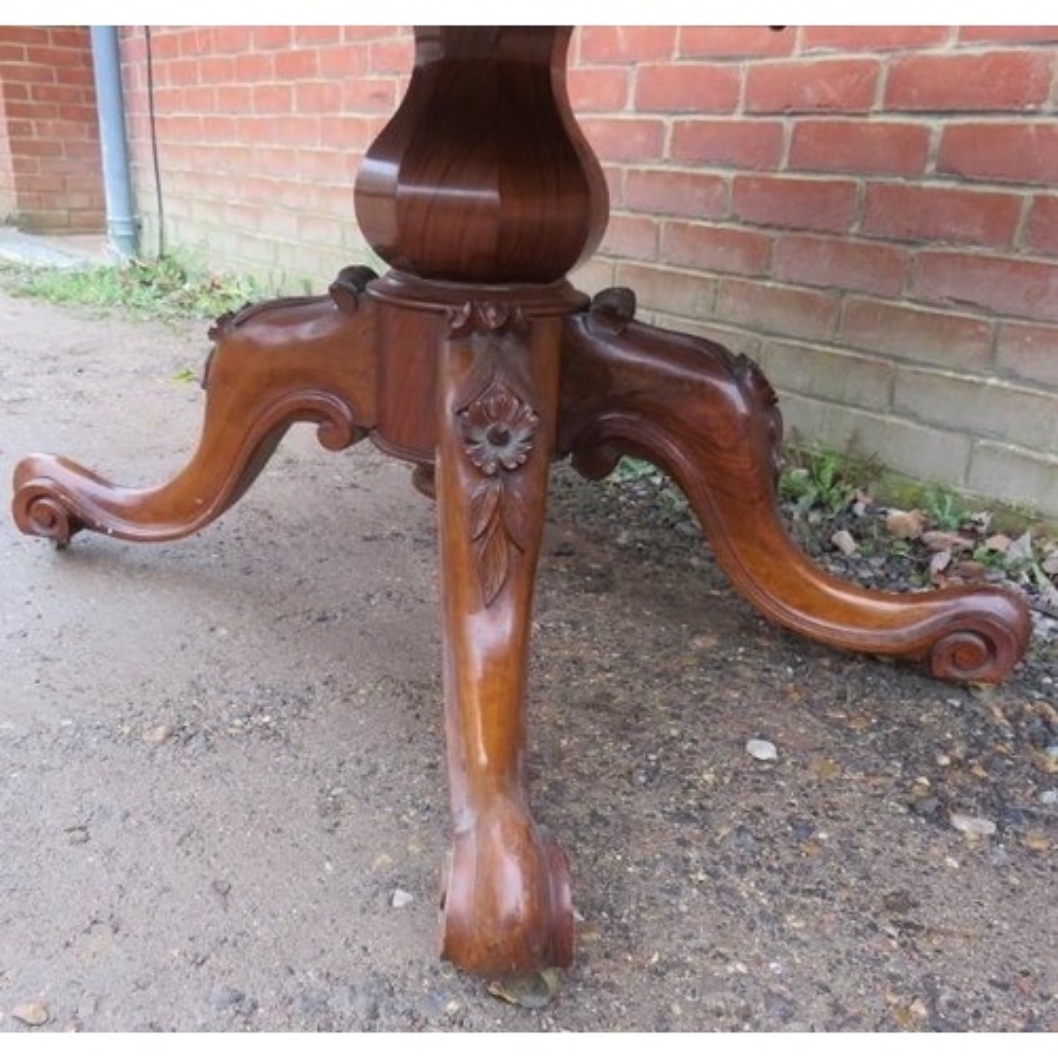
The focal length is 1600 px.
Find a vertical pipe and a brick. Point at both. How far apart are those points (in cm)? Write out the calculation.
Vertical pipe: at (113, 142), depth ≈ 310.8 cm
Brick: at (881, 439), depth ≈ 161.3 cm
Difference in the image plane ≈ 134.0 cm
Depth difference = 310.8 - 161.3 = 149.5 cm
Distance = sqrt(difference in the image plane^2 + depth difference^2) = sqrt(134.0^2 + 149.5^2) = 200.8 cm
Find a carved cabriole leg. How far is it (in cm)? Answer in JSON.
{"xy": [494, 637], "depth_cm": 108.0}
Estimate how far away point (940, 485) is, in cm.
156.4
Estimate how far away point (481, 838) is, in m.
0.984
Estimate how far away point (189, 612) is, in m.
1.371
